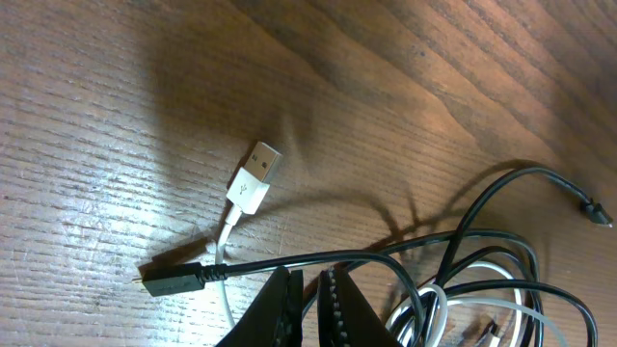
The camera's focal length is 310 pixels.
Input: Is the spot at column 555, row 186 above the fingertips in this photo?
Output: yes
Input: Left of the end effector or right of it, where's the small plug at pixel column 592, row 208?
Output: right
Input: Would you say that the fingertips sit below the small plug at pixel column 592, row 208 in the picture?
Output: yes
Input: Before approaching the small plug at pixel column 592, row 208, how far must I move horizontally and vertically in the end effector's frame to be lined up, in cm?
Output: right 18.2 cm; down 3.6 cm
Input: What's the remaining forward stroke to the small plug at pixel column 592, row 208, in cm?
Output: about 9.9 cm
